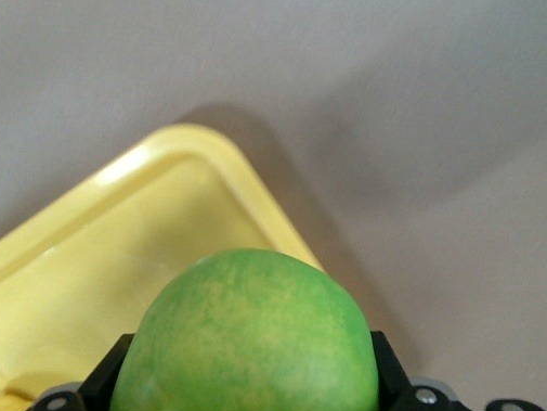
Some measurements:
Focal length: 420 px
How much deeper does the point at <500, 386> sit in the image than the point at <295, 86>? Measure in inches. A rough figure will do.
=> 3
Who's closer to the camera, the point at <391, 209> or the point at <490, 396>?
=> point at <391, 209>
Camera-wise, the point at <130, 48> or the point at <391, 259>, which is closer?
=> point at <130, 48>
What's the camera's distance to the point at <425, 51>? Measure in inches. A rough figure will do.
=> 9
how far away is the point at <391, 259> from the point at <425, 51>
Measure in inches. A rough figure will do.
=> 5
